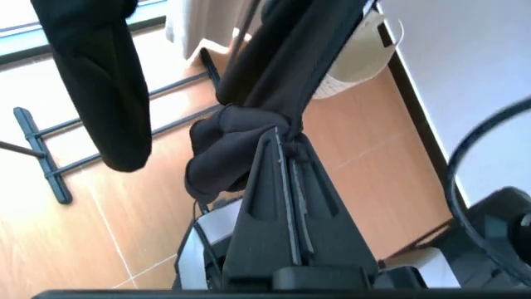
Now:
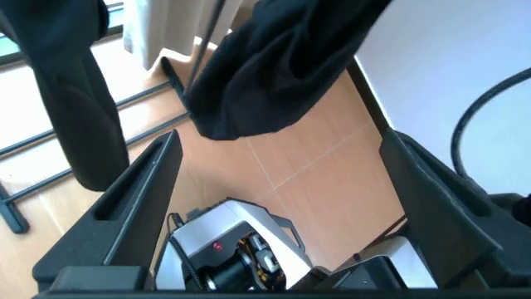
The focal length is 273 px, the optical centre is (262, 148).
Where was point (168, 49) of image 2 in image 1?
[207, 40]
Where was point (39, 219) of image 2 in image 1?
[80, 193]
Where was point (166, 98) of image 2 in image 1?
[203, 88]
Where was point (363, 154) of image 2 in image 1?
[400, 159]
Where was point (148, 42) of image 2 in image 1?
[188, 32]
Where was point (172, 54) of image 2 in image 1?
[212, 45]
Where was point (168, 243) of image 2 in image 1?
[193, 229]
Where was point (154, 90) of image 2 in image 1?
[192, 80]
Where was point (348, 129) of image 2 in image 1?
[386, 132]
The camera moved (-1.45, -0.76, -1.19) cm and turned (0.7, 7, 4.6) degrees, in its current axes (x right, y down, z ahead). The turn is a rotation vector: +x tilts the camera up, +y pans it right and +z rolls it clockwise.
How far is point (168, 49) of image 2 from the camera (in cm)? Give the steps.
Same point in image 1: (207, 40)
Lens distortion: small
With the camera's turn undone = (207, 40) rotated by (-0.7, -7, -4.6) degrees = (163, 46)
Parallax in x = 163 - 168 = -5 px, too small to triangulate
Depth ≈ 116.0 cm
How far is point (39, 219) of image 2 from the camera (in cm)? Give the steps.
Same point in image 1: (80, 193)
Lens distortion: small
With the camera's turn undone = (80, 193) rotated by (-0.7, -7, -4.6) degrees = (32, 218)
Parallax in x = 32 - 39 = -7 px, too small to triangulate
Depth ≈ 95.6 cm
